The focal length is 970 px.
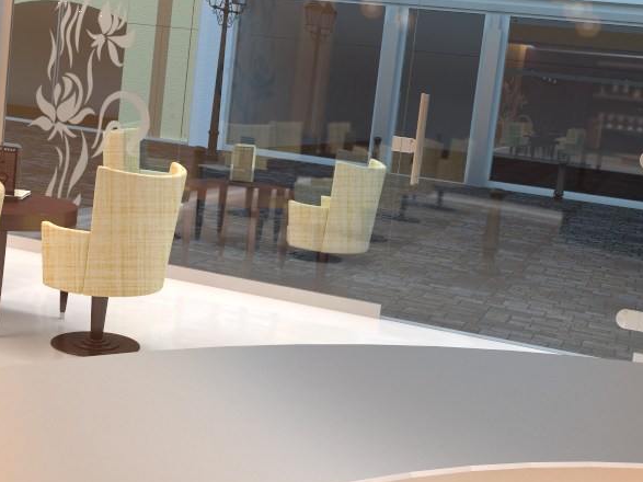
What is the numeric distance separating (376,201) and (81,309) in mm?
2067

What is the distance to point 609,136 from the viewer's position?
6.06 m

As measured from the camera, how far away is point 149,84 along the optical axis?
7039mm

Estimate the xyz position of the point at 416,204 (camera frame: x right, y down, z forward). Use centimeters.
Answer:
(64, -25, 650)

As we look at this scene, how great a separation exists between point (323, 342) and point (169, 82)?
2349mm

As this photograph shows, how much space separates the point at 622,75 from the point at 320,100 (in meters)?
1.97

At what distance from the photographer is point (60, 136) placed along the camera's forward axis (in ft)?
24.0

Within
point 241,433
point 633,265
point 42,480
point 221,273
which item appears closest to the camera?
point 42,480

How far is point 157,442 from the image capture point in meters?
1.14

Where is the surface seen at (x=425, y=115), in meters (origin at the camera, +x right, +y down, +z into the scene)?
(0.69, -0.83, 6.41)

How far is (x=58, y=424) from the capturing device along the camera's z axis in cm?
116

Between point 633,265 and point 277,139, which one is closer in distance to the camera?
point 633,265

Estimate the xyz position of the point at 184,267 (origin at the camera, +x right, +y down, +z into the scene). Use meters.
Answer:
(-1.00, 0.20, 7.11)

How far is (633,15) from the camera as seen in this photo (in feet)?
19.5

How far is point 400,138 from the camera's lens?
21.3ft

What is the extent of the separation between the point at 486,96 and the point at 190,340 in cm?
246

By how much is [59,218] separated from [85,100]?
216cm

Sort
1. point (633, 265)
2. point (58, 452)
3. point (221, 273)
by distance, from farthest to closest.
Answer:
1. point (221, 273)
2. point (633, 265)
3. point (58, 452)

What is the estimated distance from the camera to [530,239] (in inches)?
248

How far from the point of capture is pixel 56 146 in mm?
7351

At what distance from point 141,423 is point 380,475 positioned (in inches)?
11.7

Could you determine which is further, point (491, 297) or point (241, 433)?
point (491, 297)

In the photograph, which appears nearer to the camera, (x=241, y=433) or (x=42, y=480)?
(x=42, y=480)
